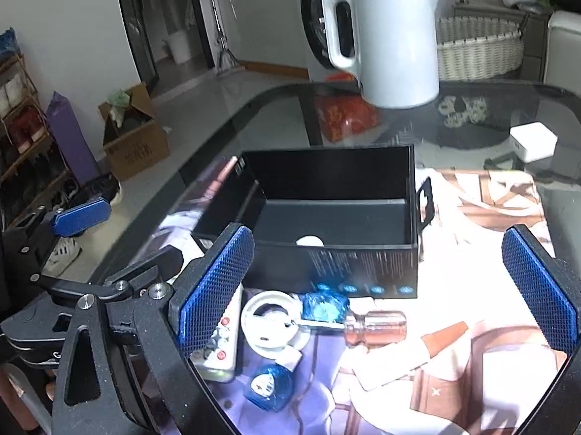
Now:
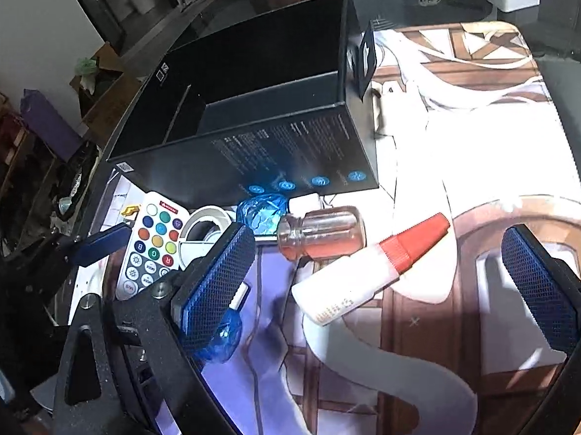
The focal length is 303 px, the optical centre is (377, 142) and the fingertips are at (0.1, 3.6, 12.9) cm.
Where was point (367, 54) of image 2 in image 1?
[426, 203]
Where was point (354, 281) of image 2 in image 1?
[400, 361]
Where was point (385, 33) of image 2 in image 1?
[429, 172]
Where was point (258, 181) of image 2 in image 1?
[326, 281]
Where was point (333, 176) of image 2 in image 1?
[388, 287]
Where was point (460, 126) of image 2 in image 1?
[481, 257]
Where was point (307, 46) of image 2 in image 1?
[371, 179]
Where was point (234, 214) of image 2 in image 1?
[300, 302]
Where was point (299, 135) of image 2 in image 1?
[378, 259]
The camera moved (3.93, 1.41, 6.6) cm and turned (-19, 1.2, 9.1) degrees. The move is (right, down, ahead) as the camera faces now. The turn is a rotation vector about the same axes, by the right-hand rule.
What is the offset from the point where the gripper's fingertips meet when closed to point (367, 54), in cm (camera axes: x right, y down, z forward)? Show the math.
Match in image 1: (426, 203)
Lens distortion: small
With the camera's turn undone = (426, 203) rotated by (19, -1.2, -9.1) degrees = (420, 94)
Parallax in x = 420 − 367 = 53 px
Pixels from centre = 420 − 377 = 43 px
Depth = (focal length × move right − pixels from centre × move ahead) ÷ parallax = (303 × 3.93 − 43 × 6.6) ÷ 53 = (1190.79 − 283.8) ÷ 53 = 906.99 ÷ 53 = 17.1 cm
Right of the camera ≈ -0.6 cm
Down from the camera ≈ -5.2 cm
From the fingertips = (right, down, depth) − fingertips = (-0.6, -5.2, 17.1) − (0.1, 3.6, 12.9) = (-0.7, -8.8, 4.2) cm
If I closed now, would that point be between the fingertips? no
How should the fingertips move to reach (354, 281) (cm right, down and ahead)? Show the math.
Match in image 1: (400, 361)
Lens distortion: too large to triangulate
Estimated depth ≈ 13.4 cm
Right of the camera ≈ -1.1 cm
Down from the camera ≈ 6.6 cm
From the fingertips = (right, down, depth) − fingertips = (-1.1, 6.6, 13.4) − (0.1, 3.6, 12.9) = (-1.2, 3.0, 0.5) cm
If I closed now, would that point be between the fingertips? no
